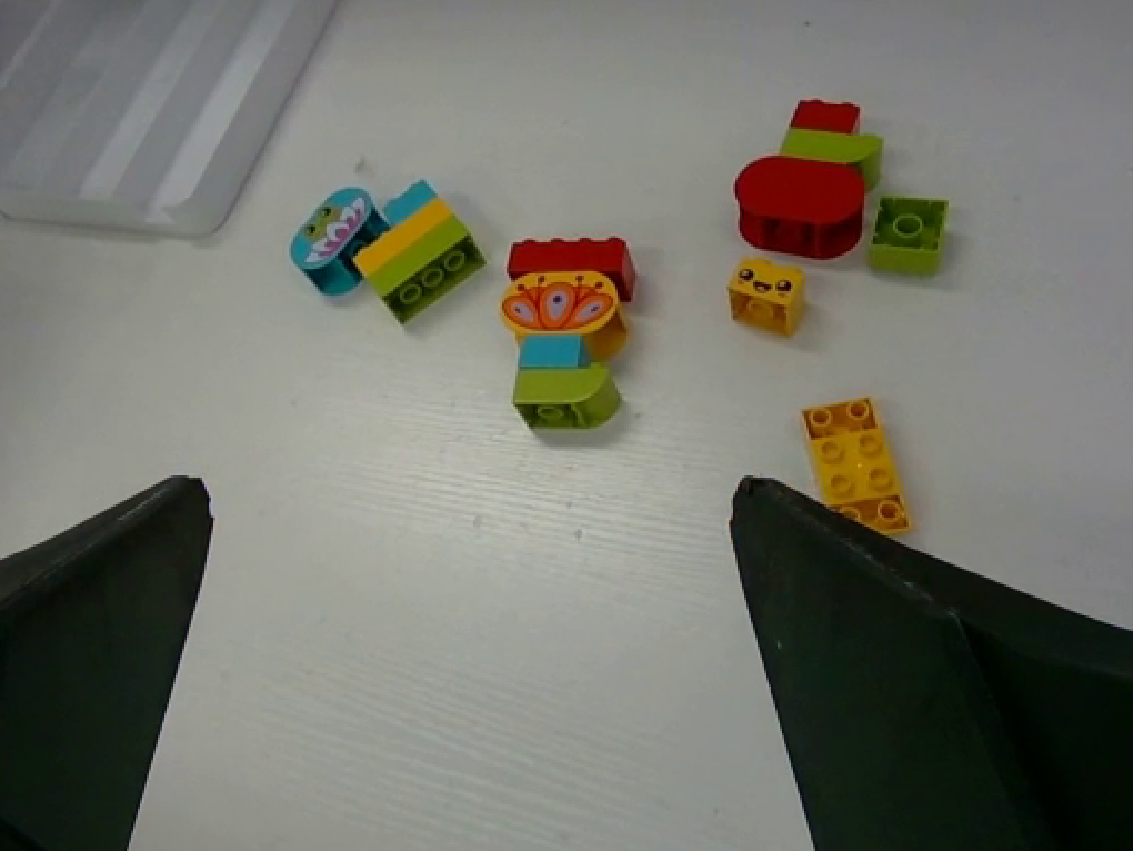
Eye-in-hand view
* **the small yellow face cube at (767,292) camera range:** 16.3 in
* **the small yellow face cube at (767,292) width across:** 1.4 in
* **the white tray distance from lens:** 29.0 in
